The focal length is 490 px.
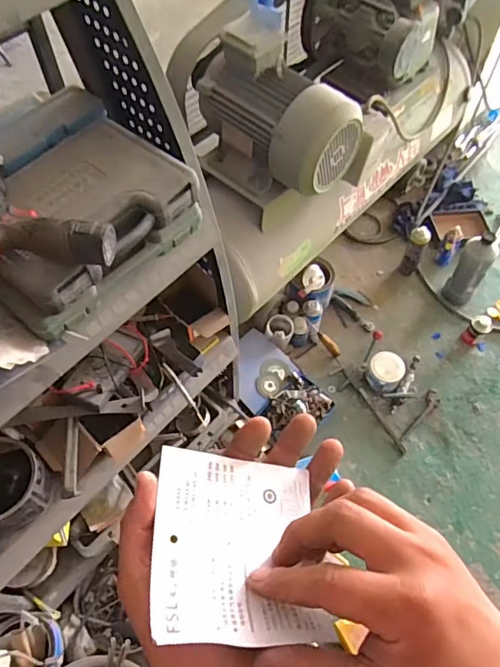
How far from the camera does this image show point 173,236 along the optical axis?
78.5cm

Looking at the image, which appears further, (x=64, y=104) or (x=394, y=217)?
(x=394, y=217)

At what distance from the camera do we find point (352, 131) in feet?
3.799

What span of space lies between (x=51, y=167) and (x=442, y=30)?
1.578 m

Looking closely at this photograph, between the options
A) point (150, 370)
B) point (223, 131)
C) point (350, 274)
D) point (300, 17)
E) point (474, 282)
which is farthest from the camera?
point (350, 274)

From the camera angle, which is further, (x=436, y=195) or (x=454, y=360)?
(x=436, y=195)

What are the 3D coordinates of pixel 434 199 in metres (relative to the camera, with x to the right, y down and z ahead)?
(0.755, -0.546, 2.030)

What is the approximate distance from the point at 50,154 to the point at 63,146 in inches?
0.97

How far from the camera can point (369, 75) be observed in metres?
1.529

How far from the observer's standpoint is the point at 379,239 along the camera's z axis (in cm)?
194.7

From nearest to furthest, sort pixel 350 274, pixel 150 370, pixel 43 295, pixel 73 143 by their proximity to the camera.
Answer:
pixel 43 295 < pixel 73 143 < pixel 150 370 < pixel 350 274

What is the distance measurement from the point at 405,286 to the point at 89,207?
4.532 ft

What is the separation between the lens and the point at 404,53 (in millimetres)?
1273

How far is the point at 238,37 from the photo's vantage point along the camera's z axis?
1103mm

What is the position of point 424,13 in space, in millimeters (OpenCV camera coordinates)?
(494, -903, 1421)

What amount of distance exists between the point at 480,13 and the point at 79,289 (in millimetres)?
1933

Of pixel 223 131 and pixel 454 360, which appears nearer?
pixel 223 131

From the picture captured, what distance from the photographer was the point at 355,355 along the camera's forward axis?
1643mm

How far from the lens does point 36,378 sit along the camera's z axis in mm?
711

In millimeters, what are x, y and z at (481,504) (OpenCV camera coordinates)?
(679, 501, 1428)

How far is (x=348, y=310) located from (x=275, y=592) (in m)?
1.557

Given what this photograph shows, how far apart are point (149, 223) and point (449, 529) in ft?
3.987

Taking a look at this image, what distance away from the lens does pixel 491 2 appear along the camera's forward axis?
1.837 meters
